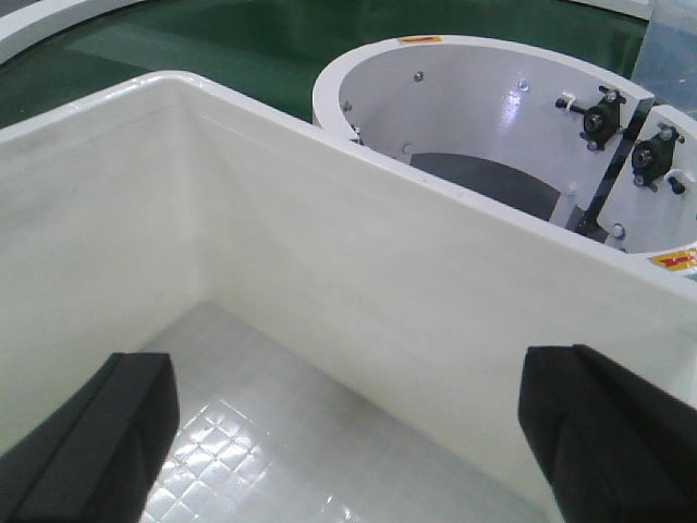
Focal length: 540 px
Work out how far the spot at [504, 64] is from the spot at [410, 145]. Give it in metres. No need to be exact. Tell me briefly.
The spot at [504, 64] and the spot at [410, 145] are 0.22 m apart.
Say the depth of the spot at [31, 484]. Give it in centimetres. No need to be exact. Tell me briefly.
The estimated depth of the spot at [31, 484] from the camera is 7 cm.
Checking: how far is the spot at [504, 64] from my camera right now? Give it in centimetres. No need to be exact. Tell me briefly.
Relative to the camera, the spot at [504, 64] sits at a depth of 96 cm.
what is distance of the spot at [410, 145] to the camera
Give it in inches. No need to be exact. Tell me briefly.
Measured from the camera, the spot at [410, 145] is 40 in away.
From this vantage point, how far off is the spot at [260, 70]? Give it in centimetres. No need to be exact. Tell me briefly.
The range from the camera to the spot at [260, 70] is 95 cm.
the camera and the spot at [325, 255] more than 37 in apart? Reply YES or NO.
NO
